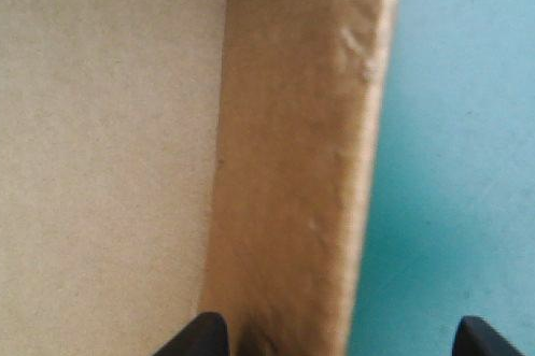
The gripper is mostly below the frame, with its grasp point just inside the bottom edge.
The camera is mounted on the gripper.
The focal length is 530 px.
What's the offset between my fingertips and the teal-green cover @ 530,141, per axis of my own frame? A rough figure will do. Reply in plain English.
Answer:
To bring the fingertips to the teal-green cover @ 530,141, the gripper must move 0.06 m to the right, 0.03 m up and 0.07 m forward.
